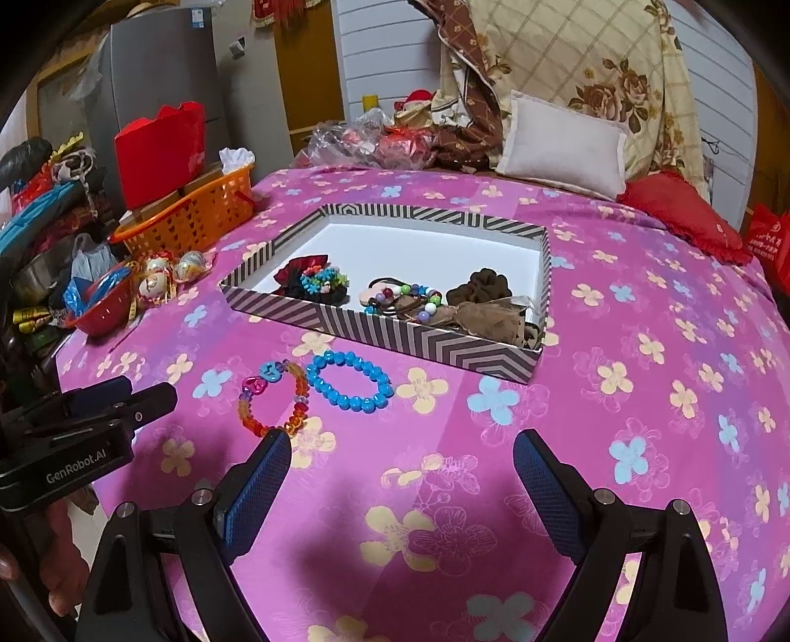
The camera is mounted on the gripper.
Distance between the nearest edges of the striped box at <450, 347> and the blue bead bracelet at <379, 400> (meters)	0.014
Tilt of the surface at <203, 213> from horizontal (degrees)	82
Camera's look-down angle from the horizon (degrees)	41
